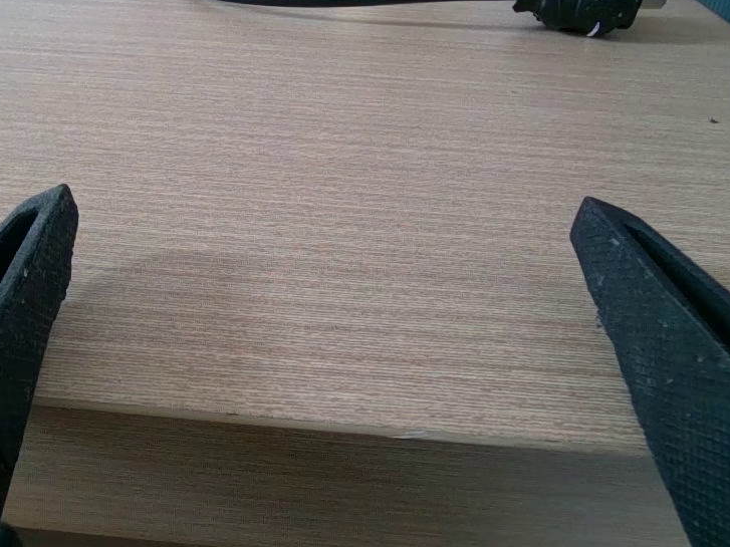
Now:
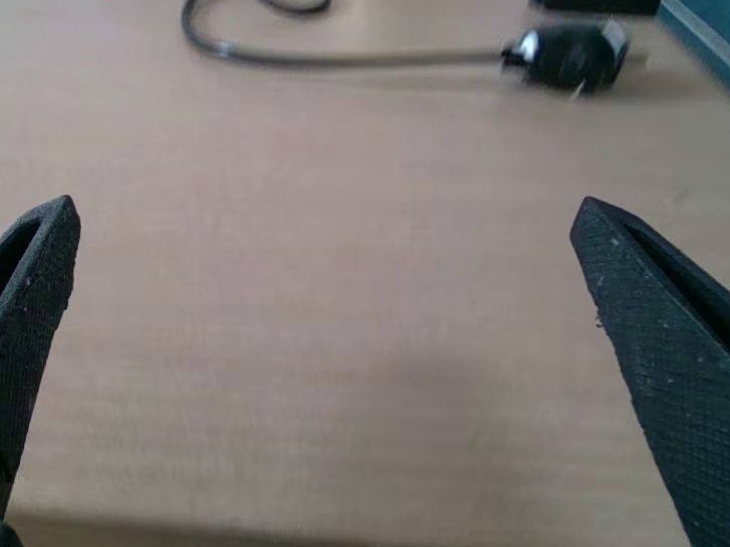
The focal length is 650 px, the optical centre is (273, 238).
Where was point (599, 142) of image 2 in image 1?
[622, 73]
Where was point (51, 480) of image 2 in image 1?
hidden
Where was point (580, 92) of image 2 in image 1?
[595, 35]
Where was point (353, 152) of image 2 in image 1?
[360, 78]
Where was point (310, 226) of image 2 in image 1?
[315, 139]
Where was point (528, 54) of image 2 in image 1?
out of view
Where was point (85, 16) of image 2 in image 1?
out of view
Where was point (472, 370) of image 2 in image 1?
[502, 268]
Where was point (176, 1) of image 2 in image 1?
out of view
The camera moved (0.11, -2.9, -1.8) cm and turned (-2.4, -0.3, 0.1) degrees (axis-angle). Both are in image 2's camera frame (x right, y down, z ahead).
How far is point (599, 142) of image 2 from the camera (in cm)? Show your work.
In image 1: (622, 73)
Lens distortion: small
With the camera's turn undone = (622, 73) rotated by (2.4, 0.3, -0.1) degrees = (630, 43)
Parallax in y = 43 - 142 = -99 px
Pixels from centre = 43 - 238 = -195 px
Depth = (focal length * move down - pixels from centre * move ahead) / parallax = (650 * (-2.9) - (-195) * (-1.8)) / (-99) = (-1885 - 351) / (-99) = -2236 / (-99) = 22.6 cm
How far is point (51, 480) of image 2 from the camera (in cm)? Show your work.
In image 1: hidden, so can't triangulate
Depth ≈ 12.2 cm
